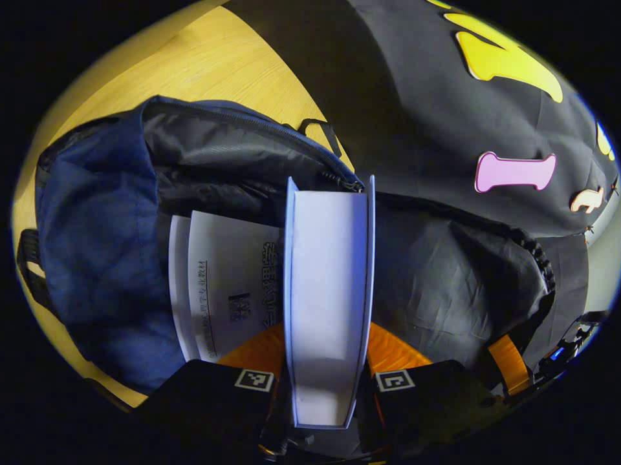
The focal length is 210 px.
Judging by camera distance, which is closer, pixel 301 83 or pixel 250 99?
pixel 250 99

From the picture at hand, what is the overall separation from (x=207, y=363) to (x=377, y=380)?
7.3cm

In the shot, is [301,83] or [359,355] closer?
[359,355]

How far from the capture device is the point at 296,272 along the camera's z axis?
99 mm

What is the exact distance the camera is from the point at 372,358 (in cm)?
8.4

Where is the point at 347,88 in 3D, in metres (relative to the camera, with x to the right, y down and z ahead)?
(0.065, -0.318, 0.300)

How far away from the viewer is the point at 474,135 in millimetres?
261

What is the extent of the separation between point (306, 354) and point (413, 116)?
0.441 meters

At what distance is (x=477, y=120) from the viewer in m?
0.225

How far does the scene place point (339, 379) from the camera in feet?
0.287

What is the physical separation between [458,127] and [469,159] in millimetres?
113

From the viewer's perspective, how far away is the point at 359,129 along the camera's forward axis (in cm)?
41.5

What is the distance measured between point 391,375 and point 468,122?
434 mm

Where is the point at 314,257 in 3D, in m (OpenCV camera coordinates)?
(0.002, 0.014, 0.099)

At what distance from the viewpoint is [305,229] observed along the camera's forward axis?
102 mm

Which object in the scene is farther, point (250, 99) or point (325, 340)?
point (250, 99)

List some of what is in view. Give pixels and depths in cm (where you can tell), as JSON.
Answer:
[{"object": "white book", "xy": [328, 284], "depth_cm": 9.7}, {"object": "wooden table", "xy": [196, 64]}, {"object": "open schoolbag", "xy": [99, 258]}]

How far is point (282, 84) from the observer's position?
0.899 ft
